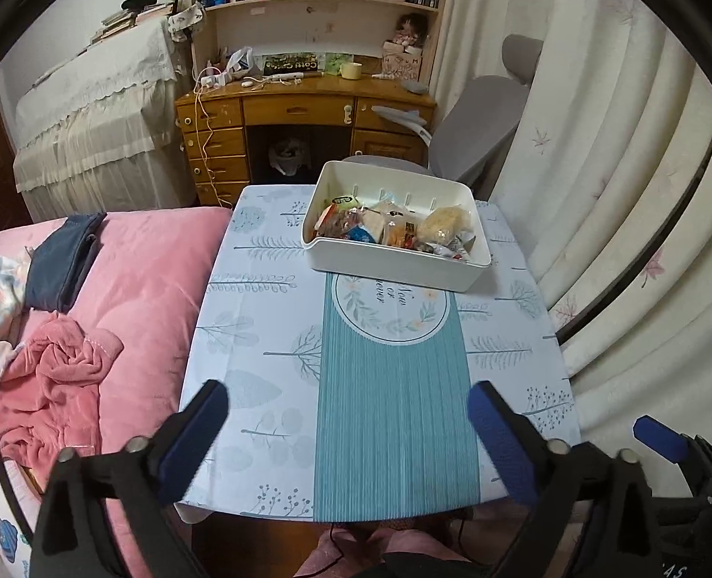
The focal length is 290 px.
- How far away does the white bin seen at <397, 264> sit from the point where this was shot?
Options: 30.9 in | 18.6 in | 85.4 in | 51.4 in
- 18.6 in
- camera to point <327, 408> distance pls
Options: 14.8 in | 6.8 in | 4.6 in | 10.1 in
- 14.8 in
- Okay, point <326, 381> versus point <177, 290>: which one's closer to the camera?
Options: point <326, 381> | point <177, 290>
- point <326, 381>
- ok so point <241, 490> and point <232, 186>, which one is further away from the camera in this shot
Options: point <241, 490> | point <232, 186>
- point <232, 186>
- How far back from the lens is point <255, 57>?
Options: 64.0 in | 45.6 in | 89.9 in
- 45.6 in
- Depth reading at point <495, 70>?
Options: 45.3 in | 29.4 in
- 29.4 in
